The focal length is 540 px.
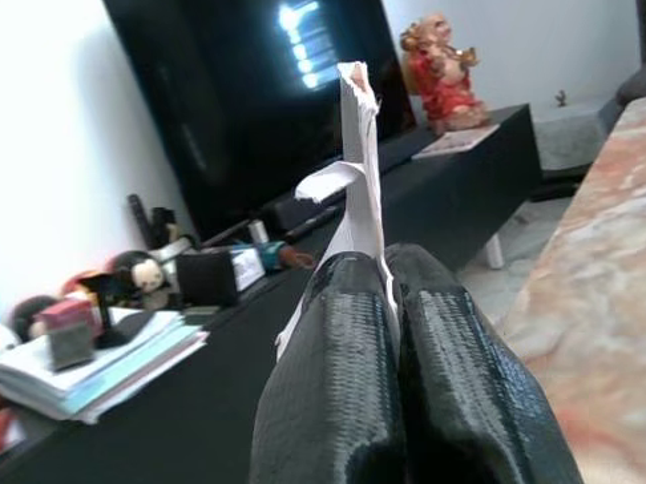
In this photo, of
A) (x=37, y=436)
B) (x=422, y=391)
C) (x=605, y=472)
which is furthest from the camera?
(x=37, y=436)

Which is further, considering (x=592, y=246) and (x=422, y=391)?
(x=592, y=246)

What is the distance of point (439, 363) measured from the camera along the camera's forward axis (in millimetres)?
63

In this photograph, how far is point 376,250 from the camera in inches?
3.67

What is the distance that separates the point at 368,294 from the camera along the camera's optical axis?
7.1 cm

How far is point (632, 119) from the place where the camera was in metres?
0.72

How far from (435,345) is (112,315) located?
0.84 meters

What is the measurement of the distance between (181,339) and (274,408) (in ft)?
2.66

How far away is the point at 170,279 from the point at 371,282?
1.13 m

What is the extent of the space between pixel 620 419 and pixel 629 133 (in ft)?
1.73

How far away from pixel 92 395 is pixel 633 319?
27.06 inches

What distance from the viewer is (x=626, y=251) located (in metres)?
0.40

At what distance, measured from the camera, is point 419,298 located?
0.07m

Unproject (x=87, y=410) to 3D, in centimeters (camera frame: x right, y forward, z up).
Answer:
(-32.4, 74.8, -23.0)

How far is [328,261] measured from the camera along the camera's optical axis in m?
0.09

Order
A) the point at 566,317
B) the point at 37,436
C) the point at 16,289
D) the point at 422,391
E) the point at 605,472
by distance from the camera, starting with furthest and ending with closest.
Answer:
the point at 16,289
the point at 37,436
the point at 566,317
the point at 605,472
the point at 422,391

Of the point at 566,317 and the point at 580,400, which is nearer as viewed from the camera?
the point at 580,400

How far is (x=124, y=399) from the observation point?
0.77 meters

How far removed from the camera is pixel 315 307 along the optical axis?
0.230 ft

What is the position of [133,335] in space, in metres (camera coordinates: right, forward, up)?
(-0.292, 0.837, -0.143)

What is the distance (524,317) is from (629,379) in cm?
9.1

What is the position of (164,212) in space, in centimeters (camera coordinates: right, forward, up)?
(-36.0, 122.2, 6.9)
